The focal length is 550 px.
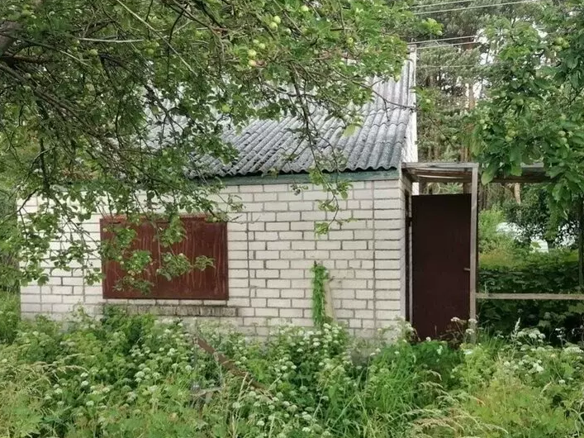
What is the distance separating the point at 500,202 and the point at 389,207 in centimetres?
1493

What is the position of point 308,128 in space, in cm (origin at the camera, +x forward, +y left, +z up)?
(479, -14, 78)

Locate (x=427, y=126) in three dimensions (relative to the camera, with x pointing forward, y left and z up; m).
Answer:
(9.51, -2.34, 1.59)

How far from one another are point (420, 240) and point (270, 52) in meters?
4.46

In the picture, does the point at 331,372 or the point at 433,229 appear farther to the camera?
the point at 433,229

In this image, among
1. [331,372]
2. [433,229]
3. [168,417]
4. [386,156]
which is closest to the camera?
[168,417]

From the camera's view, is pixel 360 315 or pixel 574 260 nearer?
pixel 360 315

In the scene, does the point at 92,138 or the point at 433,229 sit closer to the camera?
the point at 92,138

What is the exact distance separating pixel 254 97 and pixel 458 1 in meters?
17.4

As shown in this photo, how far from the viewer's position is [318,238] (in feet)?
20.6

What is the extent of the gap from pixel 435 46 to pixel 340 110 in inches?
628

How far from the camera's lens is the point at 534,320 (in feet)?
21.9

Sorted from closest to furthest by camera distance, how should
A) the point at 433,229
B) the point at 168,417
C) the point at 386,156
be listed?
the point at 168,417
the point at 386,156
the point at 433,229

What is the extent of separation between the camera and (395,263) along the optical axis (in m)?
6.03

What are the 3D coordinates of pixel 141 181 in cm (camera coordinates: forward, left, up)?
(475, 129, 32)

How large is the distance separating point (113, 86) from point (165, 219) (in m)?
1.23

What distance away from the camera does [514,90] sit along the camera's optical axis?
436cm

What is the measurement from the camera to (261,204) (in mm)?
6506

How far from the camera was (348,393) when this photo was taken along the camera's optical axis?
13.8 ft

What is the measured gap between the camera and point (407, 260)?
23.3 feet

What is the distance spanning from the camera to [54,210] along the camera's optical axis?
4.78m

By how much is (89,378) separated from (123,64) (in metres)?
2.44

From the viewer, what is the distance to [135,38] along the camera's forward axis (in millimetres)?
3707
